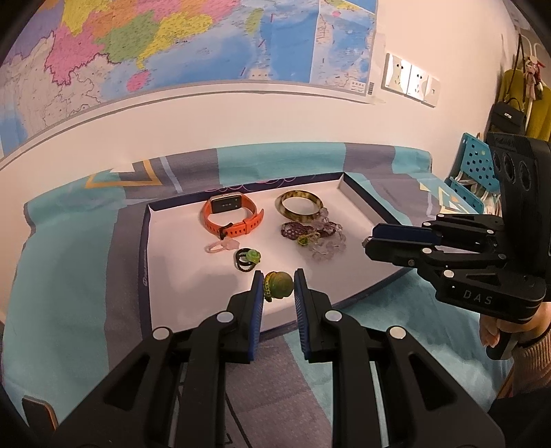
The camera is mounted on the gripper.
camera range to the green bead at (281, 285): 11.8 cm.
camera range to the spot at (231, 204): 26.8 cm.
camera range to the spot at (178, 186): 32.3 cm.
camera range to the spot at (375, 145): 43.5 cm.
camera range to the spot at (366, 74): 31.8 cm.
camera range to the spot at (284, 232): 25.2 cm.
